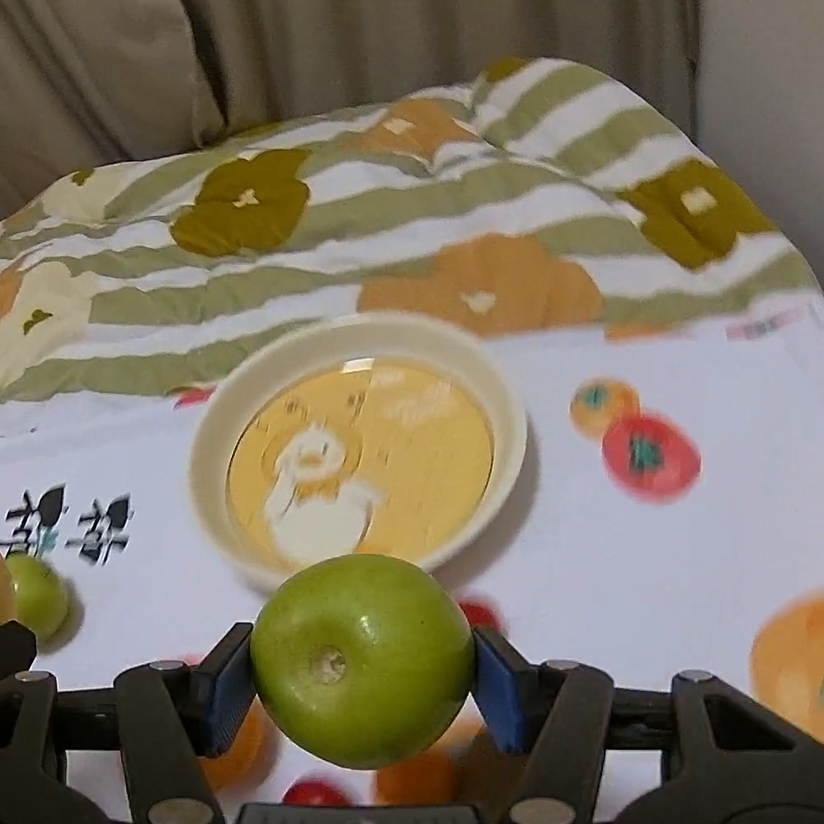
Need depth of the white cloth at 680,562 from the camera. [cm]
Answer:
Somewhere near 29.3 centimeters.
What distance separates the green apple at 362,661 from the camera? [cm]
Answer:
It's roughly 11.4 centimeters from the lens.
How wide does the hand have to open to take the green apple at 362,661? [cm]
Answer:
About 4.4 centimeters across.
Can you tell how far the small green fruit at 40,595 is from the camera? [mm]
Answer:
That's 329 millimeters.
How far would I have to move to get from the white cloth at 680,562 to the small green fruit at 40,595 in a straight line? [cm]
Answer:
Approximately 36.3 centimeters.
